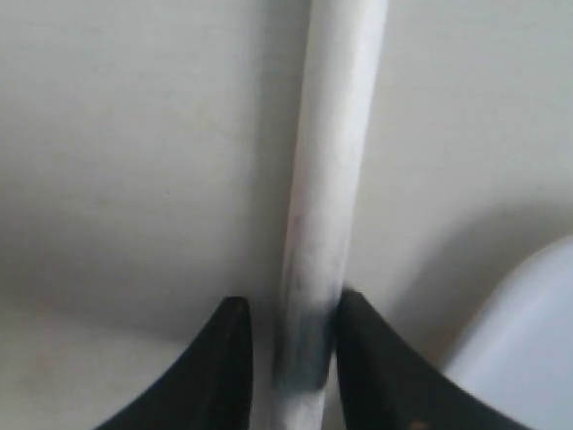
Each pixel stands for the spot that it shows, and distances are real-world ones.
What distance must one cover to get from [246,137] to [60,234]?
5.3cm

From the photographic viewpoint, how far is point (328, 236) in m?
0.103

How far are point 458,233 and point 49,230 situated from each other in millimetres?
98

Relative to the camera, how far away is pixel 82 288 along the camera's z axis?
4.90 inches

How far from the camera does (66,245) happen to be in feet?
0.393

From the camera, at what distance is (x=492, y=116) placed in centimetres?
10.2

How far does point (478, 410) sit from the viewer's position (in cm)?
7.0

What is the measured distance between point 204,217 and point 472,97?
0.065 meters

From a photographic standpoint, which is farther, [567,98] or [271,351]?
[271,351]

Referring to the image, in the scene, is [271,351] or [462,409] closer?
[462,409]

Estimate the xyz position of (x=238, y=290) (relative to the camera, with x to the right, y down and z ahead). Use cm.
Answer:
(-1.2, 1.9, 12.3)

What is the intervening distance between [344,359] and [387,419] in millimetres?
38

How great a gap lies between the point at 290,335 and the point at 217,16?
7.2 centimetres

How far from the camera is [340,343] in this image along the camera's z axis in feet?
0.364

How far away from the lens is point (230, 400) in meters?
0.089

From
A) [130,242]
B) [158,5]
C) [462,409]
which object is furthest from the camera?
[130,242]

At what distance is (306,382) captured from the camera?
11.7cm

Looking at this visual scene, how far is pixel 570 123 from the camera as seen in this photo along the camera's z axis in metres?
0.102

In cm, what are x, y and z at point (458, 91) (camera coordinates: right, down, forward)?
(3.6, -2.6, 10.1)

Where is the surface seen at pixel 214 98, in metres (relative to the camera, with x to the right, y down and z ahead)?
(-0.016, -0.025, 0.104)

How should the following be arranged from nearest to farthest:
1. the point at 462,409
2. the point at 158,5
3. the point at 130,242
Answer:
the point at 462,409 < the point at 158,5 < the point at 130,242
